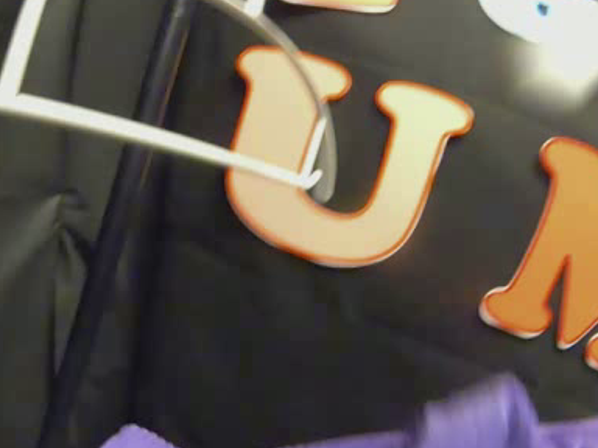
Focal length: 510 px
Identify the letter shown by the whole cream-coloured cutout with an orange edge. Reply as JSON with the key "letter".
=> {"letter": "U"}
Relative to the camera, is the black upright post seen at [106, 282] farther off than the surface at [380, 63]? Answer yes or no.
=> No.
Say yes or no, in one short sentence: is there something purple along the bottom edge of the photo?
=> Yes, there is something purple along the bottom edge.
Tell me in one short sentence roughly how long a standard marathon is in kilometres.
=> A standard marathon is about 42.2 kilometres long.
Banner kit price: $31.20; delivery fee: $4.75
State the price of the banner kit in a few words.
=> $31.20
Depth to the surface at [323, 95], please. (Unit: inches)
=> 26.4 in.
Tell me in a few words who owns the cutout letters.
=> Can't tell from the photo.
